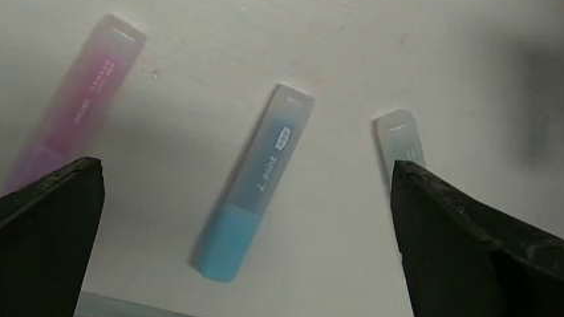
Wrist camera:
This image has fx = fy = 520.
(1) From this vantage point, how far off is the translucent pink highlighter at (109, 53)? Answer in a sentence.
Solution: Measured from the camera, the translucent pink highlighter at (109, 53) is 25.8cm away.
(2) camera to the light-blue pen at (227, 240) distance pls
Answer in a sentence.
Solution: In this image, the depth of the light-blue pen at (227, 240) is roughly 29.1cm.
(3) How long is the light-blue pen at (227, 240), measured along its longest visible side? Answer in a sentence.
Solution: Physically, the light-blue pen at (227, 240) is about 11.5cm in length.
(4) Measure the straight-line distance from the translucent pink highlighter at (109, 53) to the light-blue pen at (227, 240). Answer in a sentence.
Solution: The distance separating the translucent pink highlighter at (109, 53) and the light-blue pen at (227, 240) is roughly 12.0cm.
